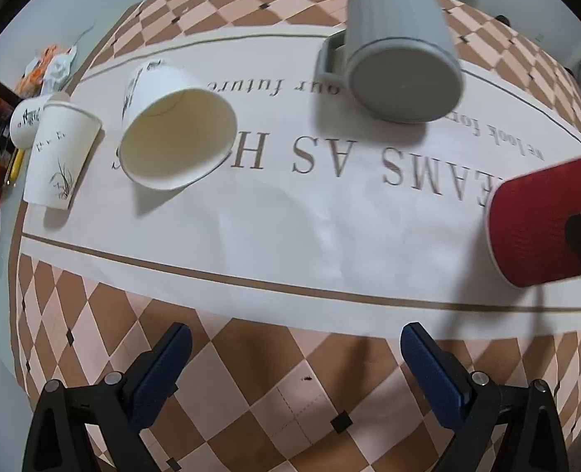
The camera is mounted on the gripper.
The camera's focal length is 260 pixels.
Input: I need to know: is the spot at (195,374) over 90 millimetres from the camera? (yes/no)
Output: yes
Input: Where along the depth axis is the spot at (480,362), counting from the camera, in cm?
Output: 12.5 centimetres from the camera.
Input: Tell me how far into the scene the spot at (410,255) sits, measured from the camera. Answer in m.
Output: 0.144 metres.
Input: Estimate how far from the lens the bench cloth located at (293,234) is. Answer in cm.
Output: The bench cloth located at (293,234) sits about 15.3 centimetres away.
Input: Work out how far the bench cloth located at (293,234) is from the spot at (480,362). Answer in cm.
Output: Somewhere around 16.2 centimetres.
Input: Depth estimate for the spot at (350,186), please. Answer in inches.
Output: It's 6.1 inches away.
